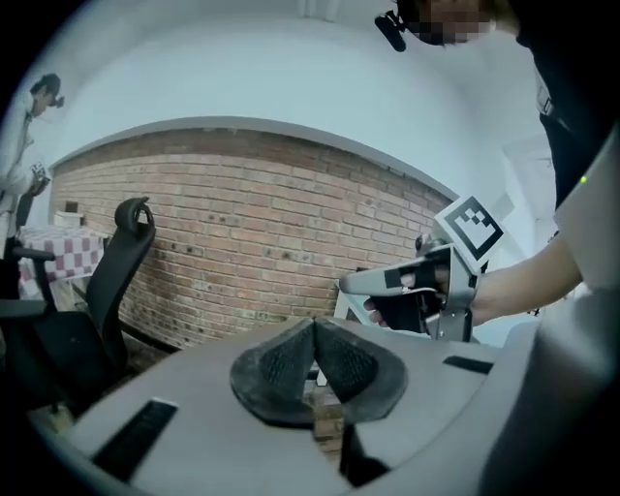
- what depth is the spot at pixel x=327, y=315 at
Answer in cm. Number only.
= 77.6
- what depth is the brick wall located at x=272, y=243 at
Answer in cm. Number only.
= 69.3
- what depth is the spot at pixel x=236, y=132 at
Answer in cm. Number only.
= 59.9
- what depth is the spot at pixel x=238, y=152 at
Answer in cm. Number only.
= 61.7
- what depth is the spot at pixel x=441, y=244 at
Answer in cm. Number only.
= 12.6
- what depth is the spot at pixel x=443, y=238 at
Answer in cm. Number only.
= 12.8
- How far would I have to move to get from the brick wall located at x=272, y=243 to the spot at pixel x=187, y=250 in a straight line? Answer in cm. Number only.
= 46.0
